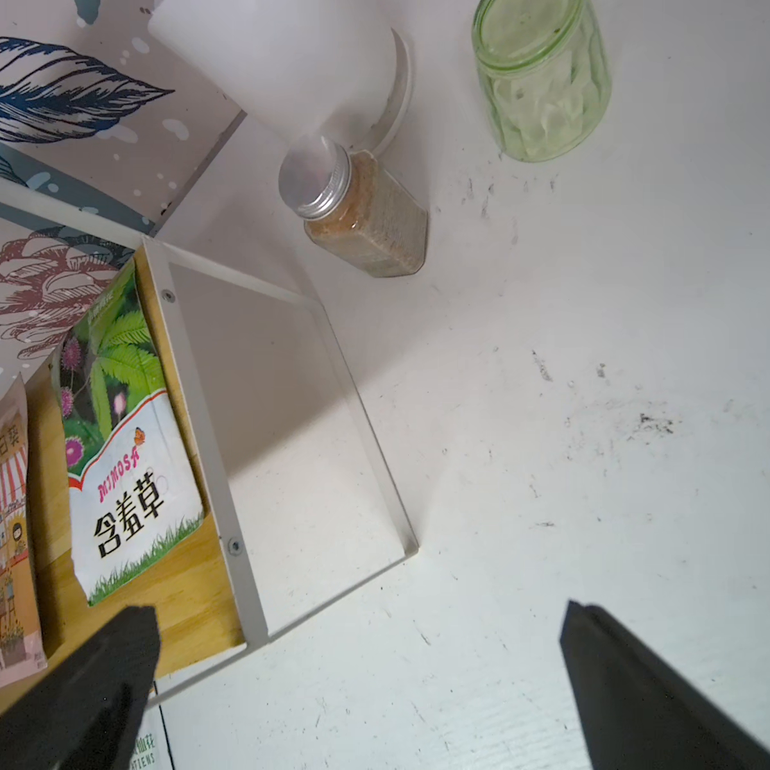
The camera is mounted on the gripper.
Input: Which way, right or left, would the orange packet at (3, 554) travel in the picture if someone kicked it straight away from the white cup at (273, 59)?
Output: left
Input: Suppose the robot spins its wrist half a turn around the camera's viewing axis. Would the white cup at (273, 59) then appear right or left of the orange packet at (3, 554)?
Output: left
